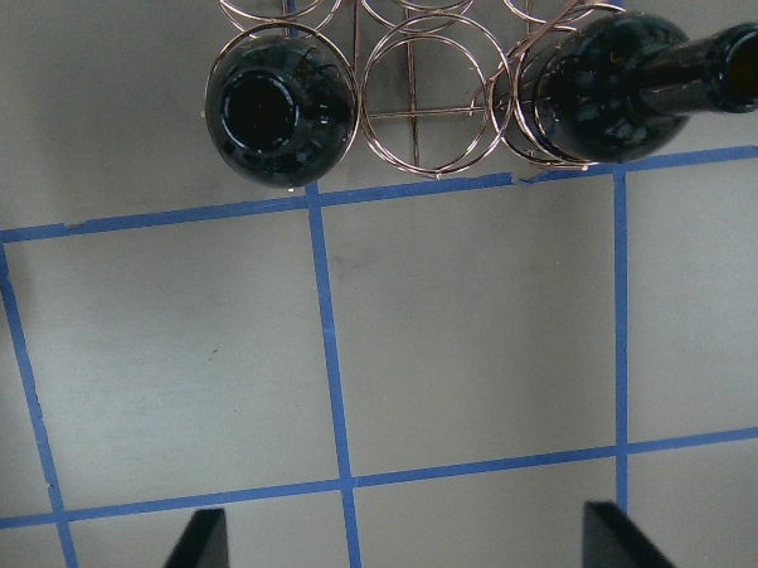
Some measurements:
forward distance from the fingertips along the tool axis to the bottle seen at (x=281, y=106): 39 mm.
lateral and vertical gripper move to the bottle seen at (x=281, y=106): Left by 37 mm, up by 119 mm.
